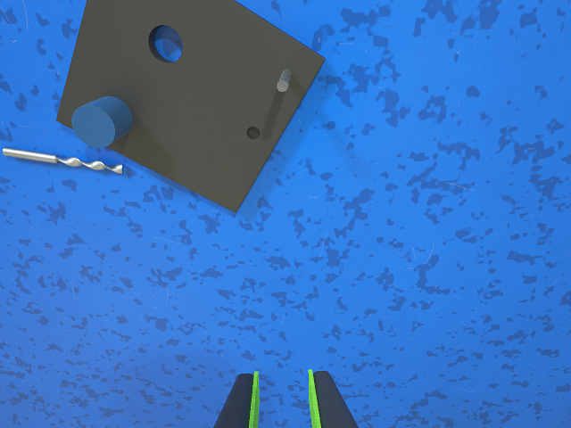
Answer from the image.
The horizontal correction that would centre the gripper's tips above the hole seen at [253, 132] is 7.5 cm.
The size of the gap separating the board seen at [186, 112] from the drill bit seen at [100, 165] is 0.9 cm.
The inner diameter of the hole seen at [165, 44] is 1.7 cm.
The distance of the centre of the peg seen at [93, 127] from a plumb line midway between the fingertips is 12.4 cm.
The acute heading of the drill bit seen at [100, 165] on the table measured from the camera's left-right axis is 8 deg.
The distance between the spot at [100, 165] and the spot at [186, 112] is 6.4 cm.
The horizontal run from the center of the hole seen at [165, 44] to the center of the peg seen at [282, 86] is 5.9 cm.
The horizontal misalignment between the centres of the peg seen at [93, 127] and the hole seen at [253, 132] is 7.4 cm.
